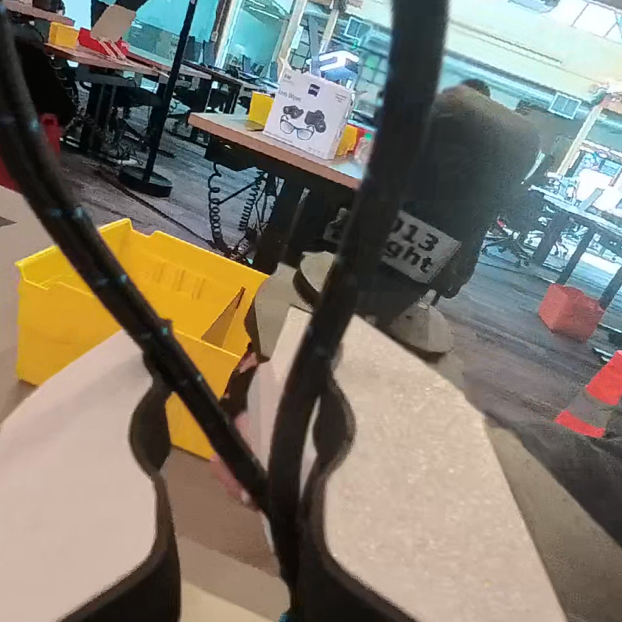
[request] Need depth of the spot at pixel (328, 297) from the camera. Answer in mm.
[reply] 95 mm
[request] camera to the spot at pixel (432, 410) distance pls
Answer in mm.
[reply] 98 mm
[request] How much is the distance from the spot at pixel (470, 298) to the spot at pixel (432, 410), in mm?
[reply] 4640 mm
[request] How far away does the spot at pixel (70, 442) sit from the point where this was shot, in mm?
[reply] 84 mm
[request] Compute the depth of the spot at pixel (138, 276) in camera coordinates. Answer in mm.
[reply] 622 mm
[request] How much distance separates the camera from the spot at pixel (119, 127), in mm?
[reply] 4636 mm
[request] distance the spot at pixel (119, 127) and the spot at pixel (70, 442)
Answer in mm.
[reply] 5002 mm
